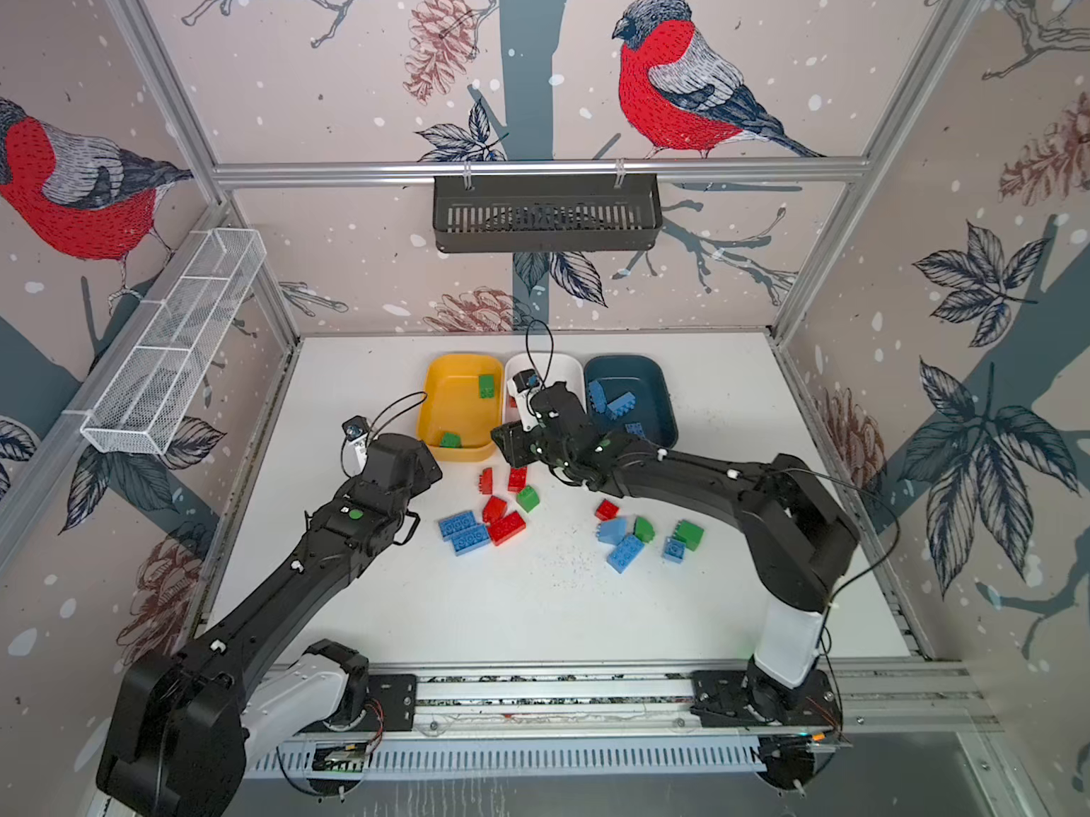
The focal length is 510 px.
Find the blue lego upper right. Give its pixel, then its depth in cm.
(598, 396), 107.2 cm
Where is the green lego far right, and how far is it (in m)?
(683, 529), 0.895 m
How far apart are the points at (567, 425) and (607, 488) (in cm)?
9.7
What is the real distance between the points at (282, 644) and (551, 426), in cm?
39.5
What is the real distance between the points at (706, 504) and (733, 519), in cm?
3.4
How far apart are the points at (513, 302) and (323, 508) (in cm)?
72.8
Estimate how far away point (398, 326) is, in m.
1.26
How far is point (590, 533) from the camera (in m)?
0.91
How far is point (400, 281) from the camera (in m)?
1.17
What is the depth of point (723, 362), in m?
1.18
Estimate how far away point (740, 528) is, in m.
0.52
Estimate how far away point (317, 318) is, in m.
1.24
